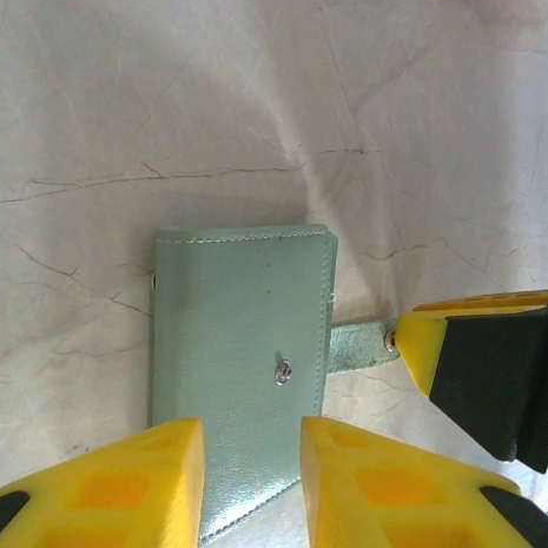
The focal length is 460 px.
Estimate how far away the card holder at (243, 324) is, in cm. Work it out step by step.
Real size ≈ 10.1 cm
Opposite edges: (234, 522), (247, 228)
Size in pixels = √((247 − 234)² + (522 − 228)²) = 294 px
Depth = focal length × real size / size in pixels = 460 × 10.1 / 294 = 15.8 cm
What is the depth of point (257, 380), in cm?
15.4
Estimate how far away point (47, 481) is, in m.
0.065
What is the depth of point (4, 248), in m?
0.117
